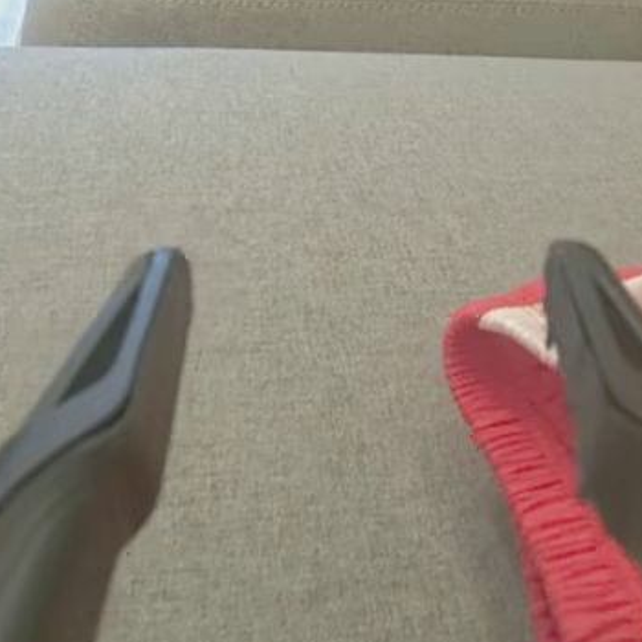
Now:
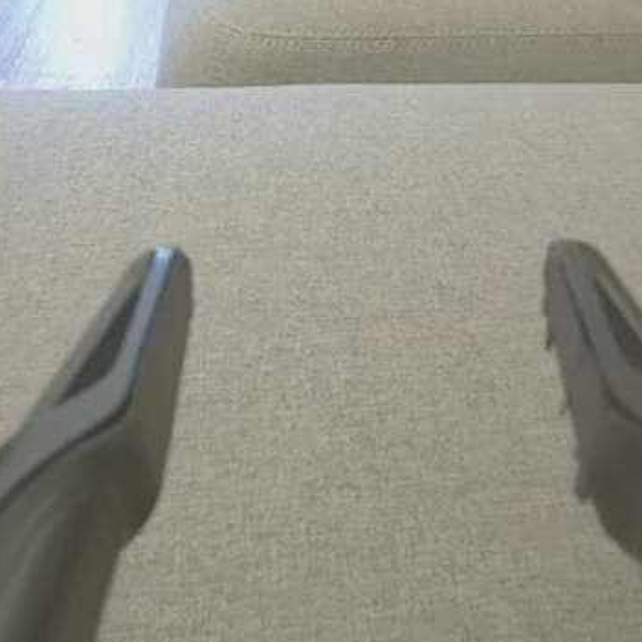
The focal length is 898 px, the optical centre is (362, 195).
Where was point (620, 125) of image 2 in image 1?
[531, 108]
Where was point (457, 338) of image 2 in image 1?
[323, 379]
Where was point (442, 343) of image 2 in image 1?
[304, 386]
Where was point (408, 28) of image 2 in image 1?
out of view
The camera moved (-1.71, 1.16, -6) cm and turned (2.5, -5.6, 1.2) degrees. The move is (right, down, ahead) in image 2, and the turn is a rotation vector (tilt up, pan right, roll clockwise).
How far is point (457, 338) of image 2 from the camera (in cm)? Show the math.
Same point in image 1: (323, 379)
Lens distortion: small
With the camera's turn undone = (323, 379) rotated by (-2.5, 5.6, -1.2) degrees = (415, 420)
Disparity in y = 420 − 338 = 82 px
Pixels from centre = 420 − 195 = 225 px
Depth = (focal length × move down − pixels from centre × move ahead) ÷ disparity = (898 × 1.16 − 225 × (-6)) ÷ 82 = (1041.68 − (-1350)) ÷ 82 = 2391.68 ÷ 82 = 29.2 cm
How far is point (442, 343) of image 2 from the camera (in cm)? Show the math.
Same point in image 1: (304, 386)
Lens distortion: small
With the camera's turn undone = (304, 386) rotated by (-2.5, 5.6, -1.2) degrees = (396, 427)
Disparity in y = 427 − 343 = 84 px
Pixels from centre = 427 − 195 = 232 px
Depth = (focal length × move down − pixels from centre × move ahead) ÷ disparity = (898 × 1.16 − 232 × (-6)) ÷ 84 = (1041.68 − (-1392)) ÷ 84 = 2433.68 ÷ 84 = 29.0 cm
